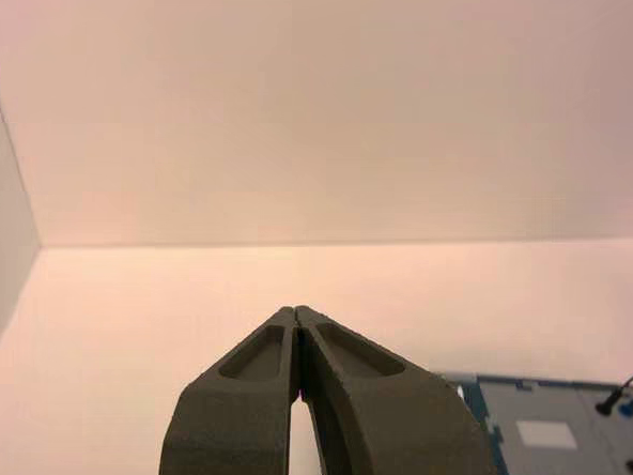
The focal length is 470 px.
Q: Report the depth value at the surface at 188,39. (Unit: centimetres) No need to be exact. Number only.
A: 50
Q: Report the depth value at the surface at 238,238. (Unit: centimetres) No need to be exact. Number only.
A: 67
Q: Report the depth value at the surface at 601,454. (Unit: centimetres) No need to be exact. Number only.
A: 44
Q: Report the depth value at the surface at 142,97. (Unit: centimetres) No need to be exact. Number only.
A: 53
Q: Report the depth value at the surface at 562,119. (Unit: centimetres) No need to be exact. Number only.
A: 63
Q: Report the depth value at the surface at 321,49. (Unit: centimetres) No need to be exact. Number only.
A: 53
